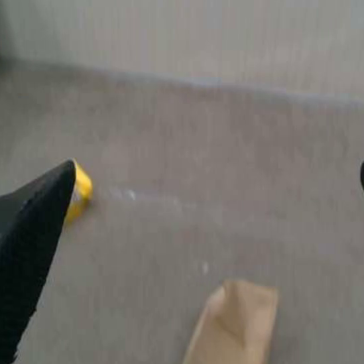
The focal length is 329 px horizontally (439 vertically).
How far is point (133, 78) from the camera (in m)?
0.951
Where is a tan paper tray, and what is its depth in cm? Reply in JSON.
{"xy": [235, 331], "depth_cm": 39.6}
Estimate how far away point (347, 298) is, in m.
0.465
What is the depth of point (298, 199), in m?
0.618
